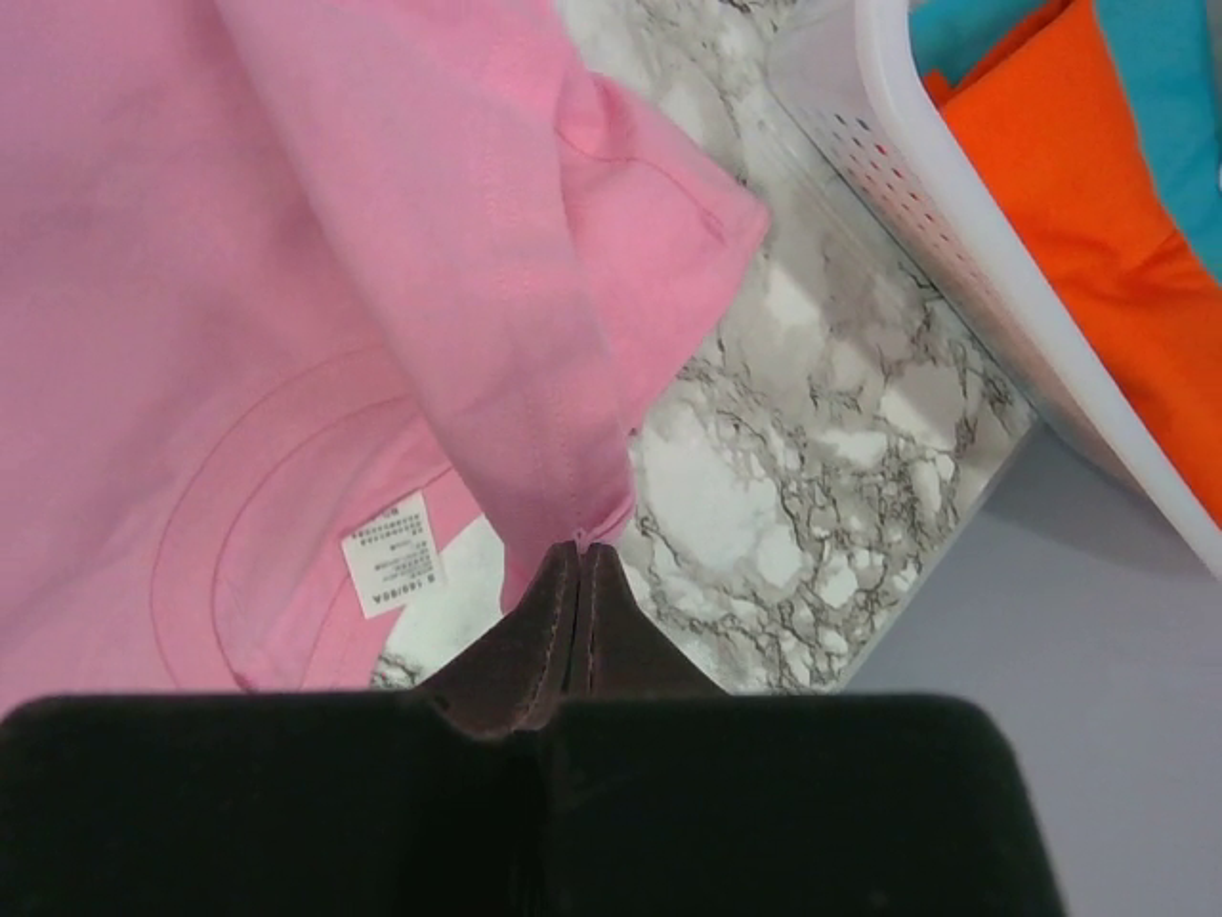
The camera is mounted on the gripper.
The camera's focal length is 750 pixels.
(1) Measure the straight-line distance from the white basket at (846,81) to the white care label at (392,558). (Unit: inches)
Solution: About 8.3 in
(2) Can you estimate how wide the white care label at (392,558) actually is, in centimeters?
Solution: About 3.0 cm
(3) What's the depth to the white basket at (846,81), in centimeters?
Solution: About 19.7 cm
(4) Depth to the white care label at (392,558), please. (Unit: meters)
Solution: About 0.271 m
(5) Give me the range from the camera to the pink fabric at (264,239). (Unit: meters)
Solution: About 0.223 m
